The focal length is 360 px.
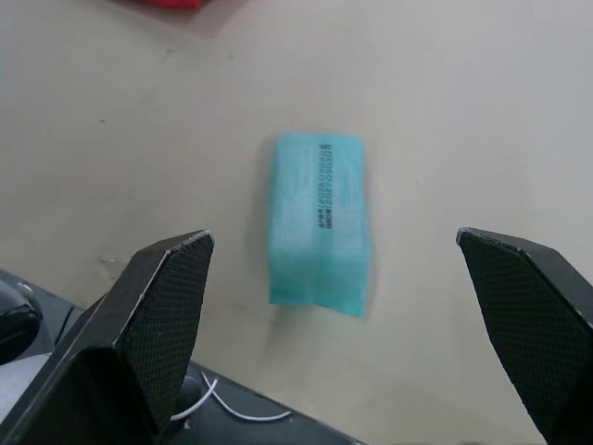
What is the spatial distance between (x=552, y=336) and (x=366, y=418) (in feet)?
0.314

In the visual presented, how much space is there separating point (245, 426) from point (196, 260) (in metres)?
0.789

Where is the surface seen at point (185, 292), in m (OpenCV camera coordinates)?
(-0.025, 0.015, 0.080)

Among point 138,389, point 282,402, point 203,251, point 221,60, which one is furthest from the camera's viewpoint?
point 221,60

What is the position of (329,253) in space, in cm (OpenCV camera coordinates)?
(1.4, 1.4, 16.3)

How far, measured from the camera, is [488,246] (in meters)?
0.087

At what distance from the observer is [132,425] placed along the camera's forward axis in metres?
0.061

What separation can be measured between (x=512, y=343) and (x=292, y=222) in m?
0.105

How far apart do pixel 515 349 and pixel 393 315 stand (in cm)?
8.5

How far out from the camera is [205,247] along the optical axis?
3.84 inches

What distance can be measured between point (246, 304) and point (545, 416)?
0.111m

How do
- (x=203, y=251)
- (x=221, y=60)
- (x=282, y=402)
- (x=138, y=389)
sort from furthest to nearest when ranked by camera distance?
(x=221, y=60) > (x=282, y=402) > (x=203, y=251) > (x=138, y=389)

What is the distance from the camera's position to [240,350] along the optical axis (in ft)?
0.483

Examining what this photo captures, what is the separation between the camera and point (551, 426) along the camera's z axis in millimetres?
66

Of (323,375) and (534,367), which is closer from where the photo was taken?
(534,367)

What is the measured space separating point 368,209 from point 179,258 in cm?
12.3

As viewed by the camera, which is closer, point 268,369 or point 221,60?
point 268,369

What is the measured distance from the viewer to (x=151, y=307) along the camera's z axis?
2.56 inches

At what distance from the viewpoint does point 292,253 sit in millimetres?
161

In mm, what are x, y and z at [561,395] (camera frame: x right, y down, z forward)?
(47, 31, 63)

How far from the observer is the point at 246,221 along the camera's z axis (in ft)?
0.565

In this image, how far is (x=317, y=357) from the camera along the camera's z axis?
0.491ft

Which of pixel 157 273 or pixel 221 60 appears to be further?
pixel 221 60
